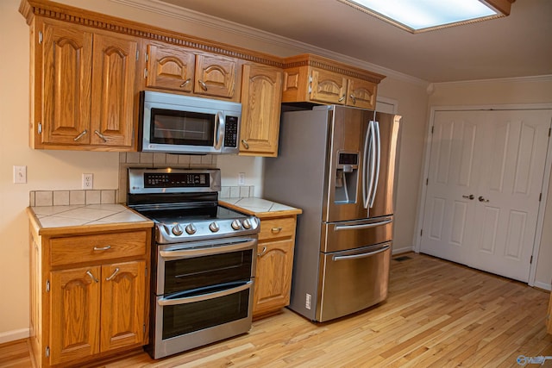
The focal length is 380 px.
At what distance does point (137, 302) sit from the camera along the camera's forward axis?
2.34 m

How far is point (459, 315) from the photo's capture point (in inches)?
134

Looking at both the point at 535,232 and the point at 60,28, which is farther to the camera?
the point at 535,232

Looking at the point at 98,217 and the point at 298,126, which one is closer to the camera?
the point at 98,217

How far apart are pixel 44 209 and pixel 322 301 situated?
207 centimetres

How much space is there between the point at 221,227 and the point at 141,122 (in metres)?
0.85

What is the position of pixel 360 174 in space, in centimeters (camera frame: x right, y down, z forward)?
(68, -8, 306)

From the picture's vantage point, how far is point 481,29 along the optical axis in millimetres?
2844

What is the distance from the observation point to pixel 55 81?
7.11 feet

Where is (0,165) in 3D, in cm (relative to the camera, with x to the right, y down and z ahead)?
(-171, -12, 236)

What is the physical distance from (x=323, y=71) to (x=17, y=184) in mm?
2340

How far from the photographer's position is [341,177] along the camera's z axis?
3096 millimetres

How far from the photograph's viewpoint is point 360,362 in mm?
2576

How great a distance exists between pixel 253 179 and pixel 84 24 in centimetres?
181

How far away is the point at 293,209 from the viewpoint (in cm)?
302

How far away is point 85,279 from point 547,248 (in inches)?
180

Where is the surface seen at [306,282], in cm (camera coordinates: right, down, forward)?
(25, 80, 308)

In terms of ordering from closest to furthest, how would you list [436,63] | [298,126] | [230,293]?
[230,293] < [298,126] < [436,63]

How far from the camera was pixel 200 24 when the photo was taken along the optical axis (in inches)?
117

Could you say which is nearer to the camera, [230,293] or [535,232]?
[230,293]

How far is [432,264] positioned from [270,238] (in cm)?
291

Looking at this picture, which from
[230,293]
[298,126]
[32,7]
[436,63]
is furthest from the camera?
[436,63]

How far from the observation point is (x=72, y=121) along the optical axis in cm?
224
